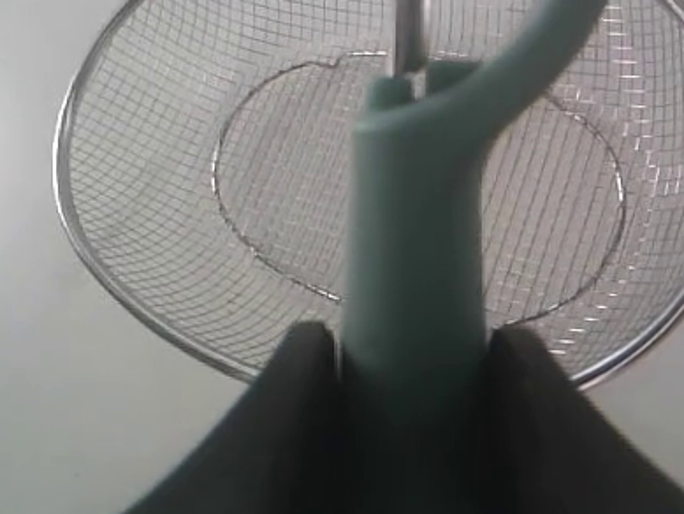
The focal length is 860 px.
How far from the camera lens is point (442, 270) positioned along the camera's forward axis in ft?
0.334

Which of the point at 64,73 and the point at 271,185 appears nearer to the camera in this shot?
the point at 271,185

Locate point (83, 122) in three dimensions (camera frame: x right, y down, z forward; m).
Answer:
(-0.124, -0.065, 0.423)

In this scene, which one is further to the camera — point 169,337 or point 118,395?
point 118,395

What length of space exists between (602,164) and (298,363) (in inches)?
11.34

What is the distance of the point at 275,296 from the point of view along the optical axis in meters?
0.407

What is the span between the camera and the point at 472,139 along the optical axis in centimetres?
10.1

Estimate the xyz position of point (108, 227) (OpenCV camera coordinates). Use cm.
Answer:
(-11.1, -1.4, 42.4)

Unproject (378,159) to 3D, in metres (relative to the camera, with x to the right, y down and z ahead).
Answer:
(0.004, -0.011, 0.101)

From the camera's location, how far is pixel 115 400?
17.22 inches

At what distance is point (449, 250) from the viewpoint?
0.102m

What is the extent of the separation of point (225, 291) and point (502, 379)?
0.315 meters

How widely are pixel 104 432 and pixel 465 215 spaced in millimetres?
365

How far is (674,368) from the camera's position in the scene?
33.3cm

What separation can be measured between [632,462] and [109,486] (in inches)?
14.74

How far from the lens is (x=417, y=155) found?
100 mm

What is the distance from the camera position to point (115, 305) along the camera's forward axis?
1.500 ft

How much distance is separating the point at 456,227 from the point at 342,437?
29 millimetres

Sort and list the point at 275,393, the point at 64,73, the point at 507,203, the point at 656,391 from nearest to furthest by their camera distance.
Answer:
the point at 275,393, the point at 656,391, the point at 507,203, the point at 64,73

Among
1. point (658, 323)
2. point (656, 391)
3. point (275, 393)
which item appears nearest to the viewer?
point (275, 393)

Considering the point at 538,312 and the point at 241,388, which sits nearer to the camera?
the point at 538,312

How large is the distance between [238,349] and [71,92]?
0.513ft

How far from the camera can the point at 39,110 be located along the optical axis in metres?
0.526
